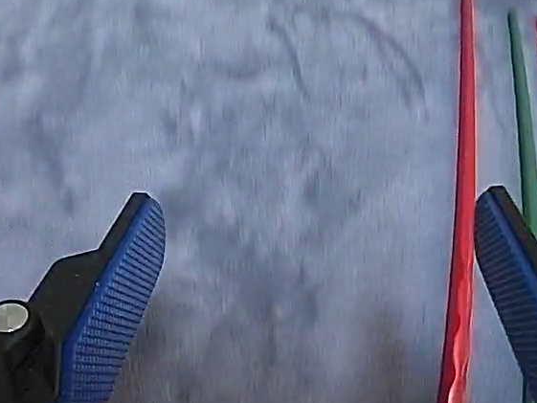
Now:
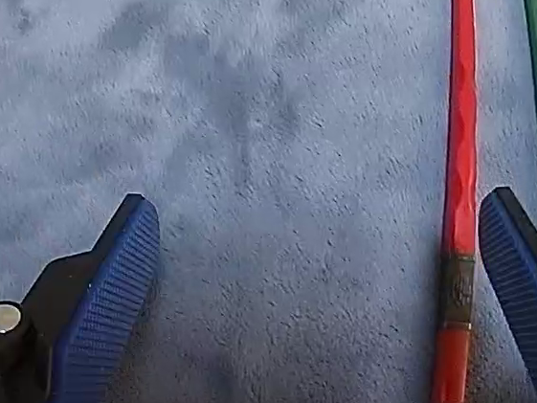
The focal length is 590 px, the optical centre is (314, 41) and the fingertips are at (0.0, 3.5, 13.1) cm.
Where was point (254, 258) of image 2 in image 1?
out of view
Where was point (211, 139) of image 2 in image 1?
[242, 324]
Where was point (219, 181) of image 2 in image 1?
[250, 362]
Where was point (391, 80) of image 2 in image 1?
[399, 273]
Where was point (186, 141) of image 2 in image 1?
[221, 326]
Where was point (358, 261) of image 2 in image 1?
out of view
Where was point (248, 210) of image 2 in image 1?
[274, 386]
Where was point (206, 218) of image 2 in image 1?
[238, 393]
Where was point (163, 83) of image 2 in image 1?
[199, 272]
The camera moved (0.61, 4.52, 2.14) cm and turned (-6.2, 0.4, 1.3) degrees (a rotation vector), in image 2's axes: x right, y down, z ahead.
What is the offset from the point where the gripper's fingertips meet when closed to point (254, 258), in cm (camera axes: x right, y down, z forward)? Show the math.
In image 1: out of view, so can't triangulate
Estimated depth ≈ 14.0 cm
Right of the camera ≈ -1.5 cm
Down from the camera ≈ 5.4 cm
Offset = (right, down, depth) - fingertips = (-1.5, 5.4, 14.0) - (0.0, 3.5, 13.1) = (-1.5, 1.9, 0.9) cm
Between the fingers? no
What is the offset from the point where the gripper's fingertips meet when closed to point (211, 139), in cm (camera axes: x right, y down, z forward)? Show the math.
In image 1: (242, 324)
Lens distortion: too large to triangulate
Estimated depth ≈ 15.9 cm
Right of the camera = (x - centre x) * depth / focal length = (211 - 314) * 15.9 / 590 = -2.8 cm
Down from the camera = (y - centre y) * depth / focal length = (139 - 41) * 15.9 / 590 = 2.6 cm
Offset = (right, down, depth) - fingertips = (-2.8, 2.6, 15.9) - (0.0, 3.5, 13.1) = (-2.8, -0.9, 2.8) cm
Between the fingers? no
